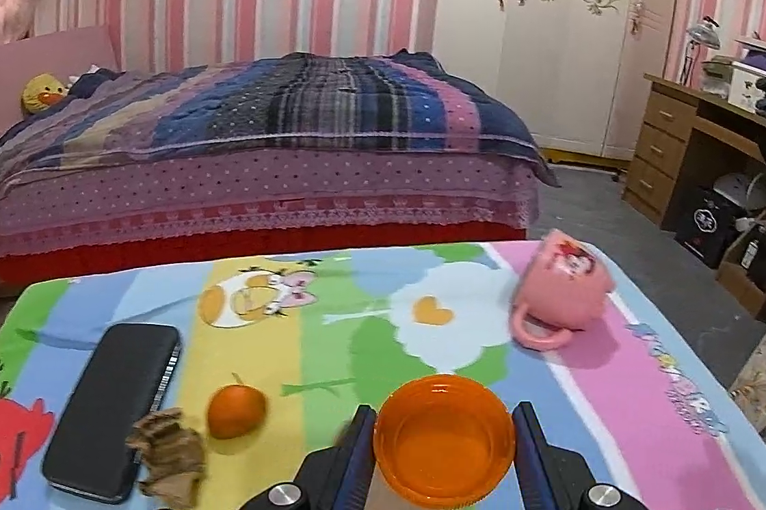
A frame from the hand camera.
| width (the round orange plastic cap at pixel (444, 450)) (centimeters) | 4 |
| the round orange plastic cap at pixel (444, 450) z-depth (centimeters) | 11 |
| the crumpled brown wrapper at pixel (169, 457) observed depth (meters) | 0.20 |
